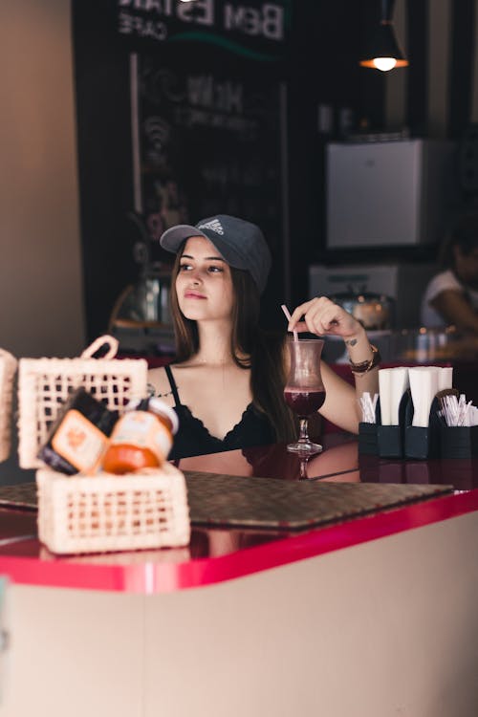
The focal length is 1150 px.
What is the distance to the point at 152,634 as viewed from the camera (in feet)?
5.70

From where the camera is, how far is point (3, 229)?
5207mm

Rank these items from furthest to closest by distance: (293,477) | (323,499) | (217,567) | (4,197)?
1. (4,197)
2. (293,477)
3. (323,499)
4. (217,567)

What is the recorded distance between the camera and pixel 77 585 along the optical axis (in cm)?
147

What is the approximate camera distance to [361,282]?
22.6ft

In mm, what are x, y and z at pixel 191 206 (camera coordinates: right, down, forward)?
(-260, -831, 6332)

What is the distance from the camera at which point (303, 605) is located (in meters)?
2.01

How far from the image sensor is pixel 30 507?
1878 millimetres

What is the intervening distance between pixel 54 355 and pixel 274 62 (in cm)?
252

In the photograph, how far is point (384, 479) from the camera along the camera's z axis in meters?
2.19

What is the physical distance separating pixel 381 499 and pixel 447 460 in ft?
2.01

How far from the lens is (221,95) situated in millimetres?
6512

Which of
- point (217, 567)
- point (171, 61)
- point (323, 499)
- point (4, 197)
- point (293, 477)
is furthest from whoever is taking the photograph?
point (171, 61)

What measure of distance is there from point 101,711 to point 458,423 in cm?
109

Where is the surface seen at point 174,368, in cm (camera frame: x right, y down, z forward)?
(-17, 3, 308)

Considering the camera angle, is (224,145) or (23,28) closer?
(23,28)

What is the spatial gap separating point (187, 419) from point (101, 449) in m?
1.37

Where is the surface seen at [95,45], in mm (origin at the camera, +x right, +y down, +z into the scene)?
(-709, -1544, 5691)

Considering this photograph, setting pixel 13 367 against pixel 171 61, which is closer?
pixel 13 367

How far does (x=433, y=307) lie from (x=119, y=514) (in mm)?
4907

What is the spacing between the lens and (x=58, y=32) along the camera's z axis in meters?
5.47

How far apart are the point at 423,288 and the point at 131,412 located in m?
5.62

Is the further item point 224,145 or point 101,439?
point 224,145
